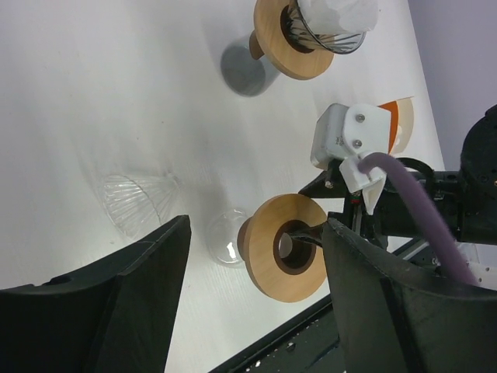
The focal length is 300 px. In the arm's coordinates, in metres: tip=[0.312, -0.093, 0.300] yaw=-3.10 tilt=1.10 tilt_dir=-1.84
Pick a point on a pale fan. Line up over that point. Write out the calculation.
Pale fan: pixel (402, 116)
Where the gripper would land: (144, 229)
Error right in the picture ≈ 0.369 m
Error up in the picture ≈ 0.179 m
Picture right, in the arm's axes = (cos(yaw), sin(yaw)) = (cos(-3.10), sin(-3.10)) = (-0.999, -0.042)
Picture up, in the arm's axes = (-sin(yaw), cos(yaw)) = (0.042, -0.999)
Move = error right × picture right + error up × picture up = 0.369 × (-0.999, -0.042) + 0.179 × (0.042, -0.999) = (-0.361, -0.194) m
Target = tip + move = (0.312, -0.093) + (-0.361, -0.194) = (-0.049, -0.287) m
Distance to move = √((-0.361)² + (-0.194)²) = 0.410 m
Lined up already (within 0.02 m)? 0.410 ≥ 0.02, so no
